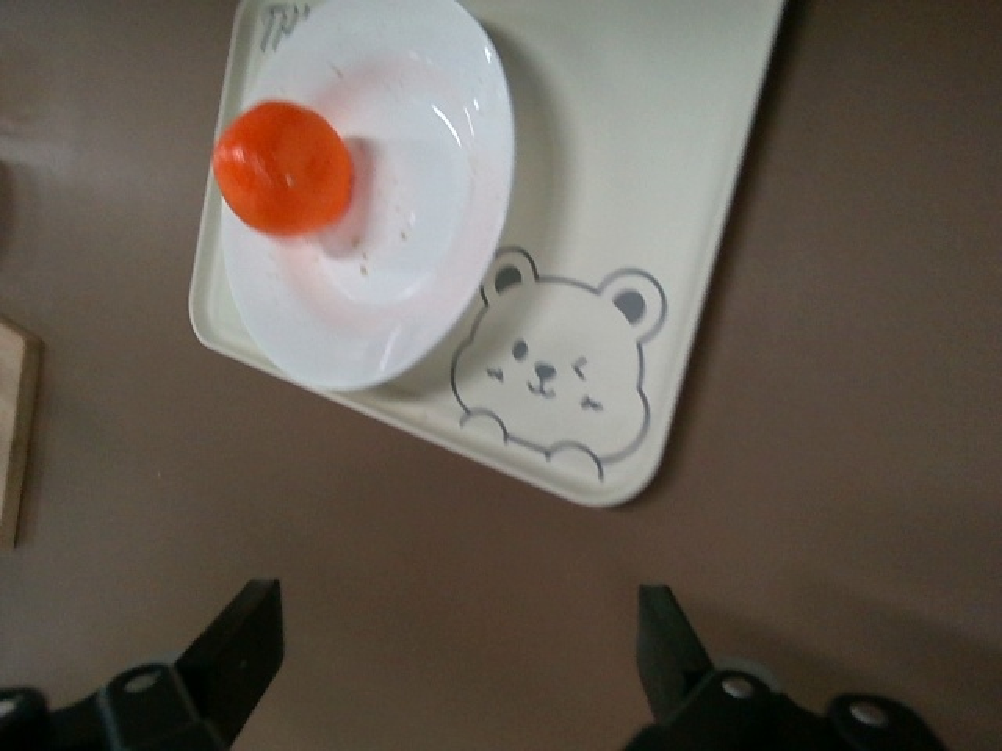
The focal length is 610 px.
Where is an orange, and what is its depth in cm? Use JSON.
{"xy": [279, 157], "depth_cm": 32.8}
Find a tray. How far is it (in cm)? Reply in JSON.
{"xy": [551, 384], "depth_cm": 30.5}
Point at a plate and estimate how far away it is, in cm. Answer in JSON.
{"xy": [346, 304], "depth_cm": 38.5}
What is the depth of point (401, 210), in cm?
36.1
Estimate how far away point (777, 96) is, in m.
0.253
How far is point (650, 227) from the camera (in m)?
0.280
